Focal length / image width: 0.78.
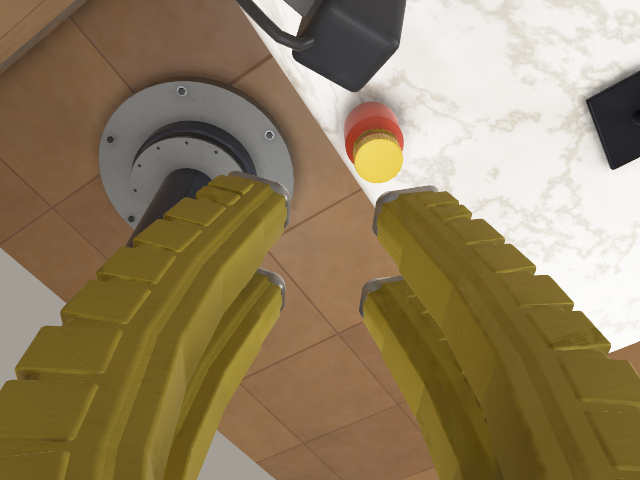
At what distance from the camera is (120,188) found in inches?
56.26

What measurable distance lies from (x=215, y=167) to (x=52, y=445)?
4.158 ft

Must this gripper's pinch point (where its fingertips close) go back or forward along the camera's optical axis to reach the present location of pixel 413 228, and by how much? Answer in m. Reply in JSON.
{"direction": "back", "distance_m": 0.025}

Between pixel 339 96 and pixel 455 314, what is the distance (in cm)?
49.1

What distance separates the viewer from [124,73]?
1302 millimetres

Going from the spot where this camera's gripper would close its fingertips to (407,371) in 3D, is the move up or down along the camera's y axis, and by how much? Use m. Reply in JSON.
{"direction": "down", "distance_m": 0.029}

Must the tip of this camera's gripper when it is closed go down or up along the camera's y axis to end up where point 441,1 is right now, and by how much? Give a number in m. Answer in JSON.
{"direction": "up", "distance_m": 0.246}

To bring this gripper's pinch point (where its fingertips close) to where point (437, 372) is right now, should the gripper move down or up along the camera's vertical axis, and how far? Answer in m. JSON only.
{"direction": "down", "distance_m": 0.028}

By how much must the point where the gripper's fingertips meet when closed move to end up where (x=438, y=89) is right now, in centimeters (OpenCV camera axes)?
(12.9, -17.1, 41.1)

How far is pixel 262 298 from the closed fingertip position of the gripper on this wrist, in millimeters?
22

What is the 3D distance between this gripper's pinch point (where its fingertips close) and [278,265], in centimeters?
149.2

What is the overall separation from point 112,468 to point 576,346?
0.250ft

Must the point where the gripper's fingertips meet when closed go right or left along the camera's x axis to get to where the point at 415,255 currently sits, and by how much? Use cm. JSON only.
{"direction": "right", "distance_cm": 2.0}

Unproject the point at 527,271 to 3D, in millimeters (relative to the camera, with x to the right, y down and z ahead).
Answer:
(44, 7, 108)

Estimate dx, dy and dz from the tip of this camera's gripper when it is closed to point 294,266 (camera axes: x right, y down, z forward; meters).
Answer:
(-0.085, 0.081, 1.486)

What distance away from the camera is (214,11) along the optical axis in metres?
1.223

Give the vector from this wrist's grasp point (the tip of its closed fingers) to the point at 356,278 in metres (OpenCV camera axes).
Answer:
(0.118, 0.122, 1.513)

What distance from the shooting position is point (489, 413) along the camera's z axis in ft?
0.292

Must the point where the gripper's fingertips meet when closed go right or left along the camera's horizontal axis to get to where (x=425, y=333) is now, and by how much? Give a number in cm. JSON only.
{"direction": "right", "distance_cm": 2.6}

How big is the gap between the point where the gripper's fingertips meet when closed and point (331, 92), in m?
0.446
